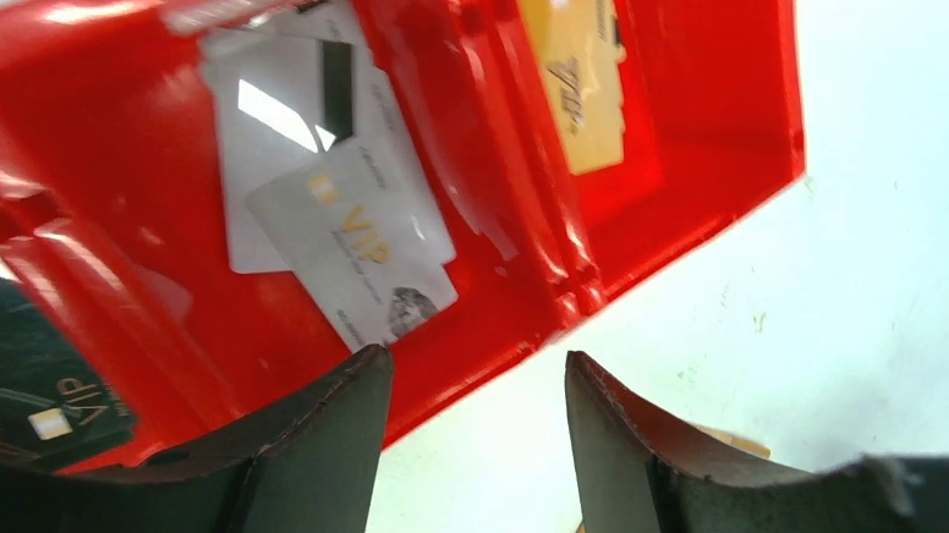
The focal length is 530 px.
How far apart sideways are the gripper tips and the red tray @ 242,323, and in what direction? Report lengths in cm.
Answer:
It's 9.5 cm left.
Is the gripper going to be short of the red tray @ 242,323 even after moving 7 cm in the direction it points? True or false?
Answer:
False
